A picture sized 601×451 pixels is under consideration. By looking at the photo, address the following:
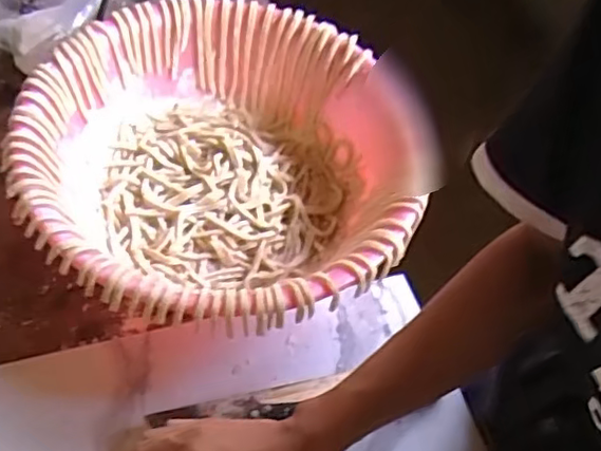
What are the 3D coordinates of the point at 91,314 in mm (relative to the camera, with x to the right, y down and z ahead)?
(-220, 92, 653)

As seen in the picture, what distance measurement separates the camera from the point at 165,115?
82.8 centimetres

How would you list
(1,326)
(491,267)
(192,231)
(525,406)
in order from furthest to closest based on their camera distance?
(192,231) > (1,326) > (525,406) > (491,267)

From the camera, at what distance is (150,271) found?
68.6 cm

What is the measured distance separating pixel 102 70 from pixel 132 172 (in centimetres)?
12.4

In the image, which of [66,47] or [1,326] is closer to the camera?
[1,326]

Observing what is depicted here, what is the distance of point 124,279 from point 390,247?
25.1 cm

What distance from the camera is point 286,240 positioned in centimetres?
73.7

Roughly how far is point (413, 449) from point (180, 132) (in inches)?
17.75

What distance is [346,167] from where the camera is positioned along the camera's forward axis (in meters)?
0.79

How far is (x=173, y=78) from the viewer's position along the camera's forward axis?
32.15 inches

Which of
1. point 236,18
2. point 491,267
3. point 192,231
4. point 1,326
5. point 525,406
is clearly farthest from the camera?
point 236,18

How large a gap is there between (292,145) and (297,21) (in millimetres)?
142

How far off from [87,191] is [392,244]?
0.35 m

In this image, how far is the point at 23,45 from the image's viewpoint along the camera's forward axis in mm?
834

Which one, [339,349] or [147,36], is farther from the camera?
[147,36]

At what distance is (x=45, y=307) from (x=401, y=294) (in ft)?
1.26

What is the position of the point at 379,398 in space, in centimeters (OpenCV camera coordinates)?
(5.8, 12.7, 47.4)

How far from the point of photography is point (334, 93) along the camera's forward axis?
0.80 meters

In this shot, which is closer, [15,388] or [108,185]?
[15,388]

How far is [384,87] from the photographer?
30.60 inches

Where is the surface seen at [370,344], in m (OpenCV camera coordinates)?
(0.072, 0.125, 0.680)

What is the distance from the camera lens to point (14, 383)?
1.915 feet
